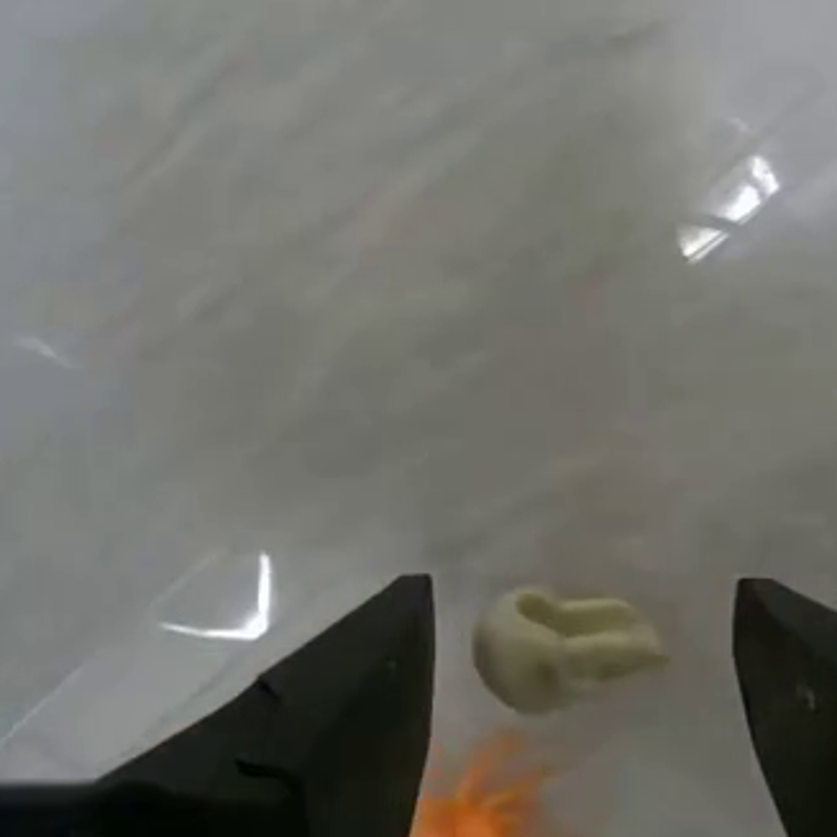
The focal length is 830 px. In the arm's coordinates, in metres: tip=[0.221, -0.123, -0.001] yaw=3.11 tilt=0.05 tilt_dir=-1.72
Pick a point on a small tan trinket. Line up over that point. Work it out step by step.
Small tan trinket: at (564, 648)
Spot straight below the gripper: (584, 594)
Gap right in the picture ≈ -0.003 m
Gap up in the picture ≈ -0.006 m
Picture right, in the arm's axes = (cos(yaw), sin(yaw)) = (cos(3.11), sin(3.11)) = (-1.000, 0.032)
Picture up, in the arm's axes = (-sin(yaw), cos(yaw)) = (-0.032, -1.000)
Move = gap right × picture right + gap up × picture up = -0.003 × (-1.000, 0.032) + (-0.006) × (-0.032, -1.000) = (0.003, 0.006) m
New position = tip + move = (0.221, -0.123) + (0.003, 0.006) = (0.224, -0.117) m
Length of the move = √(0.003² + 0.006²) = 0.007 m
Lined up to begin with (within 0.02 m)? 0.007 < 0.02, so yes
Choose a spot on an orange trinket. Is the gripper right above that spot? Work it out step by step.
Orange trinket: at (485, 825)
Spot straight below the gripper: (584, 594)
Gap right in the picture ≈ -0.015 m
Gap up in the picture ≈ -0.041 m
Picture right, in the arm's axes = (cos(yaw), sin(yaw)) = (cos(3.11), sin(3.11)) = (-1.000, 0.032)
Picture up, in the arm's axes = (-sin(yaw), cos(yaw)) = (-0.032, -1.000)
Move = gap right × picture right + gap up × picture up = -0.015 × (-1.000, 0.032) + (-0.041) × (-0.032, -1.000) = (0.016, 0.041) m
New position = tip + move = (0.221, -0.123) + (0.016, 0.041) = (0.237, -0.082) m
Length of the move = √(0.016² + 0.041²) = 0.044 m
Lined up (within 0.02 m)? 0.044 ≥ 0.02, so no
